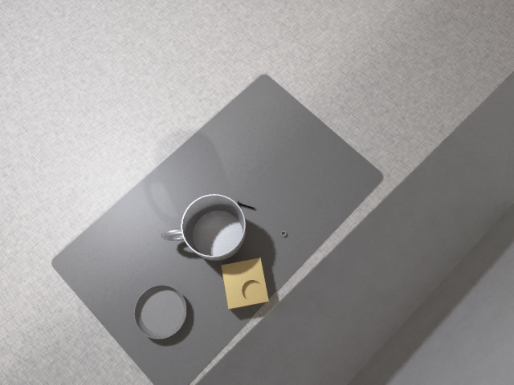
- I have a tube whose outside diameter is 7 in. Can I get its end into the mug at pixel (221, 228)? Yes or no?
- No
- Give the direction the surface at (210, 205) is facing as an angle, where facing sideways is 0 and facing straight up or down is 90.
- 4°
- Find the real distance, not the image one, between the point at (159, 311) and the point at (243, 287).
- 6 in
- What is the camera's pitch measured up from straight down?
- 17°
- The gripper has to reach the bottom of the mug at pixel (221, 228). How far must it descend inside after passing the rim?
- 3 in
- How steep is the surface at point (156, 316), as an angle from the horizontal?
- 0°
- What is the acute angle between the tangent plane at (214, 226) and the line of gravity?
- 90°
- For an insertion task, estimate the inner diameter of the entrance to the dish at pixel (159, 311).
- 3 in
